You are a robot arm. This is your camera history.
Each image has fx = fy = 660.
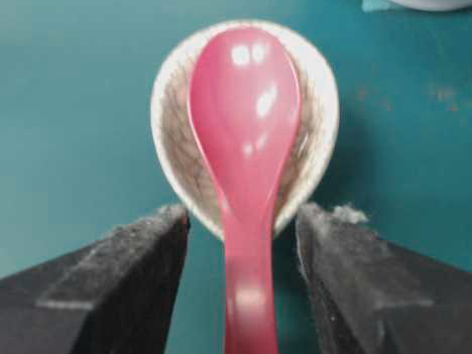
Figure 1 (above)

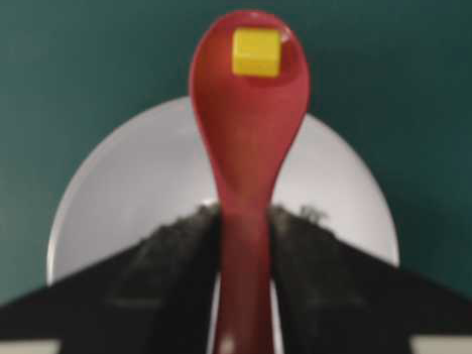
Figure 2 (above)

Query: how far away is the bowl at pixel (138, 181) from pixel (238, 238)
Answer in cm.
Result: 16.7 centimetres
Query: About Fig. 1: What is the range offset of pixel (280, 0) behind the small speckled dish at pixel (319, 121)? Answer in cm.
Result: 7.2 centimetres
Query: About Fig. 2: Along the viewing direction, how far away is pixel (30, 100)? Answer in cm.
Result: 37.7 centimetres
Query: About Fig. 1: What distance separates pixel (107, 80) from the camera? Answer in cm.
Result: 26.8 centimetres
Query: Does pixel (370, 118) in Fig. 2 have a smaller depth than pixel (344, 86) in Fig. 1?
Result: no
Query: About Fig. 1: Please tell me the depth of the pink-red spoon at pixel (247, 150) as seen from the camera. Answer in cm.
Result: 22.3 centimetres
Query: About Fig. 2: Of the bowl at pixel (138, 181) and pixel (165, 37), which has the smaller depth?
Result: the bowl at pixel (138, 181)
